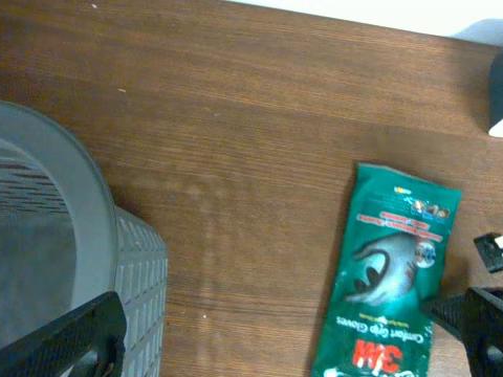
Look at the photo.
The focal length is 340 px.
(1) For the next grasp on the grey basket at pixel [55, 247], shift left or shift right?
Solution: left
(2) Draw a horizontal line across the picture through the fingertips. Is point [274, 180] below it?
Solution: no
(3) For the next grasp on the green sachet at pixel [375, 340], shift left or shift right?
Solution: right
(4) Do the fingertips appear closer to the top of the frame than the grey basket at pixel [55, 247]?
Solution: no
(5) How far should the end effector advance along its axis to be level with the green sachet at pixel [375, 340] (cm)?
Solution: 22.1
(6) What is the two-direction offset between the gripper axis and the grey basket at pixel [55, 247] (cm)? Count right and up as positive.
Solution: -27.9, -16.3
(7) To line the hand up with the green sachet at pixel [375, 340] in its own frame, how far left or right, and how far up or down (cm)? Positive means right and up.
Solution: 10.1, -27.7
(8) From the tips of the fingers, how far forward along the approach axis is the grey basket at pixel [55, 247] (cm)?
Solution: 25.3
